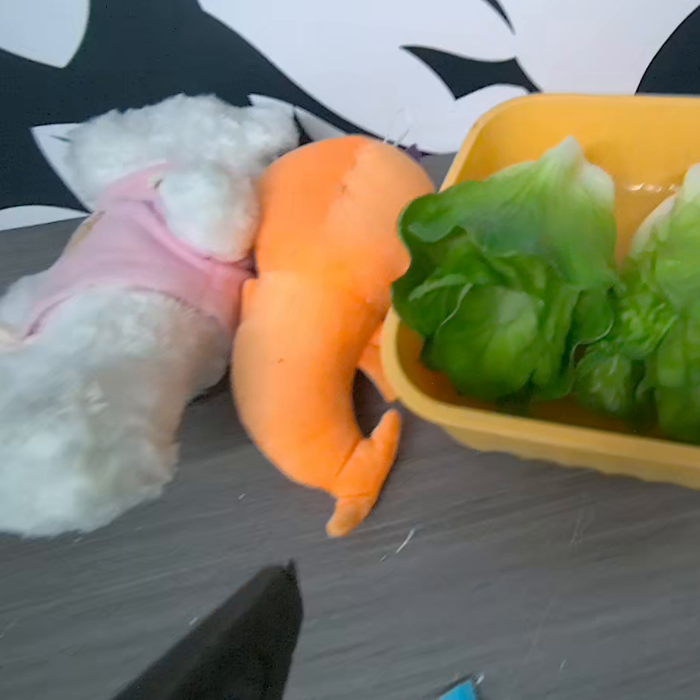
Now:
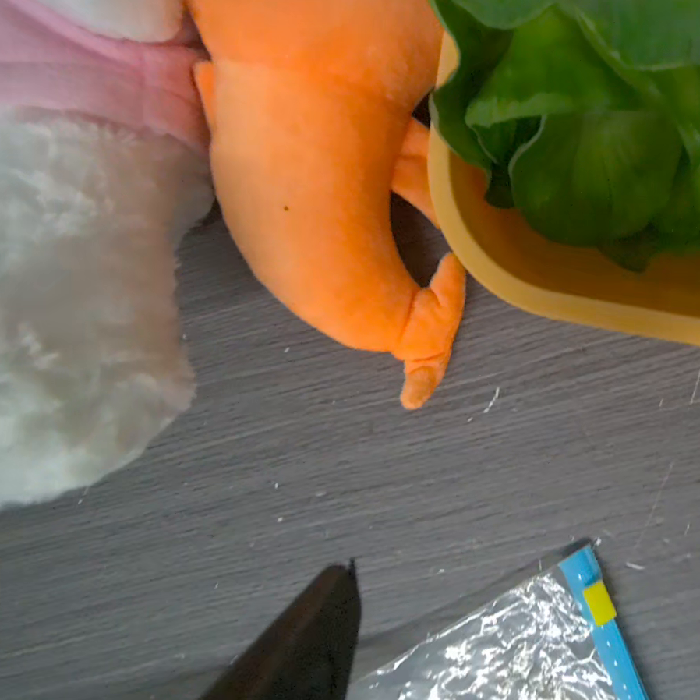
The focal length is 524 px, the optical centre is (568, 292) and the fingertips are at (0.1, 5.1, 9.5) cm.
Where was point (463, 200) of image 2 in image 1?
[403, 355]
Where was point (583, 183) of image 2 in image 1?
[486, 351]
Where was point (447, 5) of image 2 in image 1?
[405, 233]
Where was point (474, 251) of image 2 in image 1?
[405, 385]
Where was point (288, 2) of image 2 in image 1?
[317, 239]
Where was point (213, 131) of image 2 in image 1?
[243, 318]
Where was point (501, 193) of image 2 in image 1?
[430, 356]
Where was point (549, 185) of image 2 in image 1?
[463, 350]
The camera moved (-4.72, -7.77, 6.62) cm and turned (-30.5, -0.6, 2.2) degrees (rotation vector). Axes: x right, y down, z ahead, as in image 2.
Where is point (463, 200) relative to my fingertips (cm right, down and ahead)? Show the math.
Same point in image 1: (403, 355)
Lens distortion: small, but non-square pixels can throw off triangulation
Depth ≈ 17.6 cm
Right of the camera ≈ -3.5 cm
Down from the camera ≈ -2.9 cm
Offset = (right, down, depth) - fingertips = (-3.5, -2.9, 17.6) - (0.1, 5.1, 9.5) = (-3.6, -8.0, 8.1) cm
Between the fingers? no
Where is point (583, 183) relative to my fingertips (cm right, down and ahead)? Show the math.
Same point in image 1: (486, 351)
Lens distortion: small, but non-square pixels can throw off triangulation
Depth ≈ 18.7 cm
Right of the camera ≈ 0.5 cm
Down from the camera ≈ -3.6 cm
Offset = (right, down, depth) - fingertips = (0.5, -3.6, 18.7) - (0.1, 5.1, 9.5) = (0.4, -8.7, 9.2) cm
Between the fingers? no
